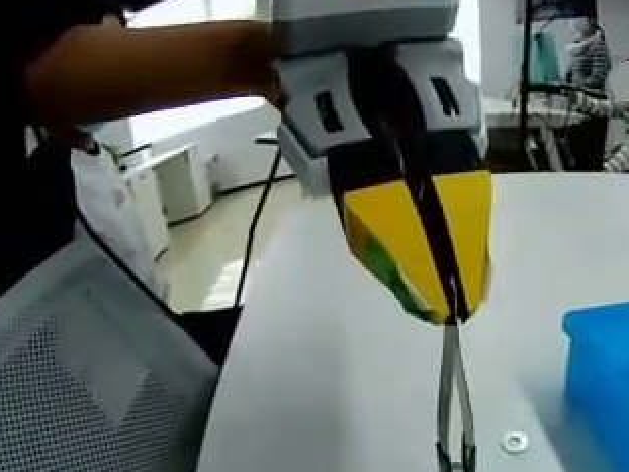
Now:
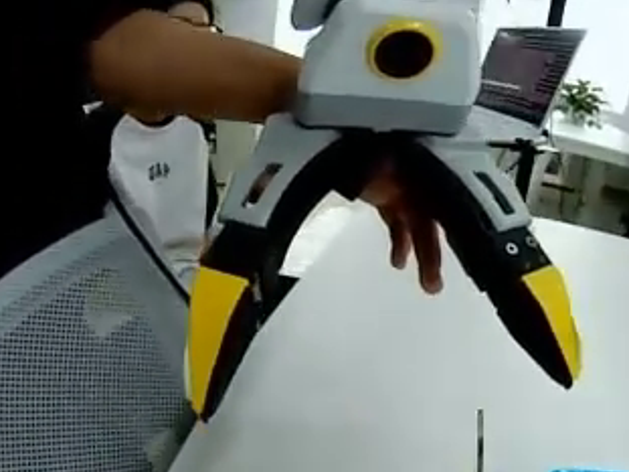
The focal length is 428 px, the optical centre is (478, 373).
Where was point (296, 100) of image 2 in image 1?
[275, 53]
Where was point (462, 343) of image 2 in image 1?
hidden
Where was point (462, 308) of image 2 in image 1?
hidden
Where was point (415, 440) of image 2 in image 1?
[427, 356]
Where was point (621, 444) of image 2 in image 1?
hidden
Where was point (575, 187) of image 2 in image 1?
hidden
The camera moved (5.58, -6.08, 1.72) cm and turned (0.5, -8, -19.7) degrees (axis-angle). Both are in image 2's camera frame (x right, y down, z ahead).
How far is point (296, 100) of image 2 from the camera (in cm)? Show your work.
In image 1: (275, 53)
Lens distortion: too large to triangulate
Estimated depth ≈ 13.8 cm
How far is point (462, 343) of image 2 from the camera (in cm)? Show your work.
In image 1: hidden, so can't triangulate
Estimated depth ≈ 39.1 cm
